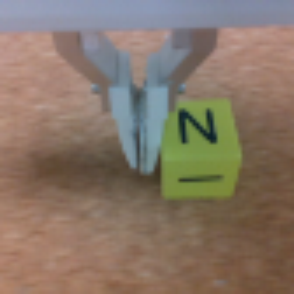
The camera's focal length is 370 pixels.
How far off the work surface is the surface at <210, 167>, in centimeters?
2.2
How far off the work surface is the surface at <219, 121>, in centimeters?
3.3
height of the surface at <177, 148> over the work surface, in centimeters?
1.7
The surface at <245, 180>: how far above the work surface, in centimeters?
0.0
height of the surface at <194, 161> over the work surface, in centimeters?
2.4
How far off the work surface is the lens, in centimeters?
16.3
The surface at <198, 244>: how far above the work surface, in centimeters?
0.0
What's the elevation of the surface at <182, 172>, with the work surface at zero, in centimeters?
1.6
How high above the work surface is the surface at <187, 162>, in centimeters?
2.3
